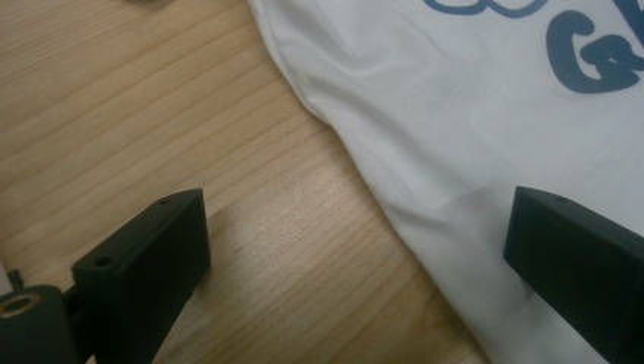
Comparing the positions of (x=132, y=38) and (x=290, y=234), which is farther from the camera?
(x=132, y=38)

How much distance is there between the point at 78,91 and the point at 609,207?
7.00 inches

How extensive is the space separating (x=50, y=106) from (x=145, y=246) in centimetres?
9.0

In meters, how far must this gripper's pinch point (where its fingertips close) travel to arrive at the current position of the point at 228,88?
0.060

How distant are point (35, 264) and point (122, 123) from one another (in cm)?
5.1

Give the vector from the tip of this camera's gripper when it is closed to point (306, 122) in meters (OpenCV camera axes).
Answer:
(-0.015, -0.028, 0.001)

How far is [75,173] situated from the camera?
0.352 feet

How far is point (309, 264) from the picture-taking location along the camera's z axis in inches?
3.92

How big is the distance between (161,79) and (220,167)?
0.138 feet

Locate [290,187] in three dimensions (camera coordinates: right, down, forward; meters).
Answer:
(-0.010, 0.002, 0.107)

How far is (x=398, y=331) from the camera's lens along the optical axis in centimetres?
9.4

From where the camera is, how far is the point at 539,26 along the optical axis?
125mm

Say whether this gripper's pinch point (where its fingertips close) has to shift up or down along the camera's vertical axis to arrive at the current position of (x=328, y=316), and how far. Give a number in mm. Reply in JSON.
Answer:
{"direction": "down", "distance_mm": 31}

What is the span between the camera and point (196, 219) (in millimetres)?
81

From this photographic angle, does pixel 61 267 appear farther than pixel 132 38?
No

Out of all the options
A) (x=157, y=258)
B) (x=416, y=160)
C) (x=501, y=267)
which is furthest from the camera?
(x=416, y=160)

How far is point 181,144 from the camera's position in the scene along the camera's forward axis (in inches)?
4.37

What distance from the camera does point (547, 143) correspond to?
110 millimetres

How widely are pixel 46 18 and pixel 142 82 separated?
0.050 meters

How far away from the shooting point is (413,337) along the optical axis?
0.094 meters

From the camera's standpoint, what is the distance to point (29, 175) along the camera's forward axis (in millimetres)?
107

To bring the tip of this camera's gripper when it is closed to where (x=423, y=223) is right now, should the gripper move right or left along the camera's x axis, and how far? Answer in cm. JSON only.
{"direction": "right", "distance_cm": 2.1}

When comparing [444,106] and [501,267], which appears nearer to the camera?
[501,267]

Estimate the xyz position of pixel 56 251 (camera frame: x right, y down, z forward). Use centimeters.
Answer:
(-8.1, 2.1, 10.0)

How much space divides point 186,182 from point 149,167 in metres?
0.014

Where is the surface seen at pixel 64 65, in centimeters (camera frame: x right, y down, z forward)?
(-9.5, -4.3, 12.0)

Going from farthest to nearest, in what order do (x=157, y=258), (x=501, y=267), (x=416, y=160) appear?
(x=416, y=160) → (x=501, y=267) → (x=157, y=258)
